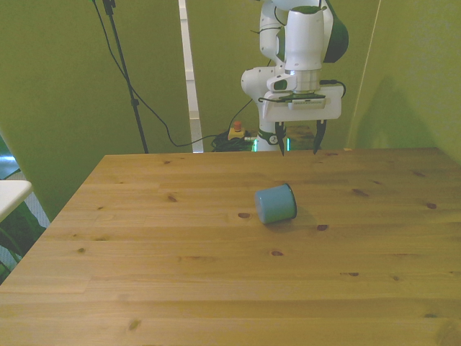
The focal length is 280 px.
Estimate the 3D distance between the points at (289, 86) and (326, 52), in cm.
14.4
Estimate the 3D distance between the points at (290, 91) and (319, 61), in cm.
9.1
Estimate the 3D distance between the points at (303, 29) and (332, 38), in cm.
12.3
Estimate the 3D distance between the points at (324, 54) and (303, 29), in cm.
13.0
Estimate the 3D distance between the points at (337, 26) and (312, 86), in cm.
17.3
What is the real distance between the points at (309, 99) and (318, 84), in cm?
4.4
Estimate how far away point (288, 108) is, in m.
0.711
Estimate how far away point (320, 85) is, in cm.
68.1
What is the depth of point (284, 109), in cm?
71.2
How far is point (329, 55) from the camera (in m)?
0.713
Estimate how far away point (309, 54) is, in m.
0.630
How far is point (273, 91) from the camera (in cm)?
68.0
